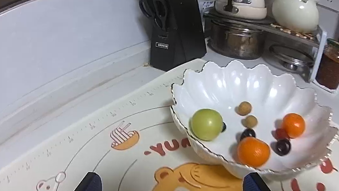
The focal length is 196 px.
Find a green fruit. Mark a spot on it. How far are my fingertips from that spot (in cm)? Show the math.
Where the fingertips would meet: pixel (171, 171), depth ≈ 13.1 cm
Green fruit: pixel (206, 124), depth ≈ 28.0 cm
Forward = object depth - fingertip depth = 28.0 - 13.1 = 14.9 cm
Right of the fingertips ≈ 5.0 cm
Down from the fingertips ≈ -2.9 cm
Distance = √(forward² + right² + down²) = √(14.9² + 5.0² + (-2.9)²) = 16.0 cm
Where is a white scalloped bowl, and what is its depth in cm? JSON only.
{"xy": [241, 83], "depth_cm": 39.3}
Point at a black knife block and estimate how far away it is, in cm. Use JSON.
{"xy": [177, 26], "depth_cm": 43.4}
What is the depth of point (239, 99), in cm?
39.0
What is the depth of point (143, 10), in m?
0.427
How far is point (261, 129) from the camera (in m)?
0.327
